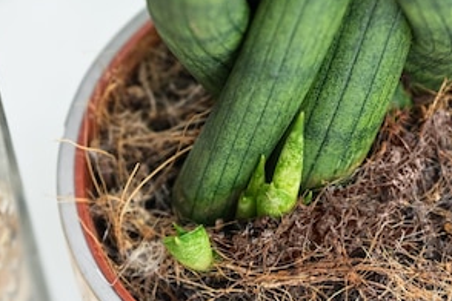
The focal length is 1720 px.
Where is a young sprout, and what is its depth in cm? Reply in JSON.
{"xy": [285, 175], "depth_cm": 36.6}
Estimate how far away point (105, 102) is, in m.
0.41
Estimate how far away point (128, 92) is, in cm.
41.2
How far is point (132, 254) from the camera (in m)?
0.38
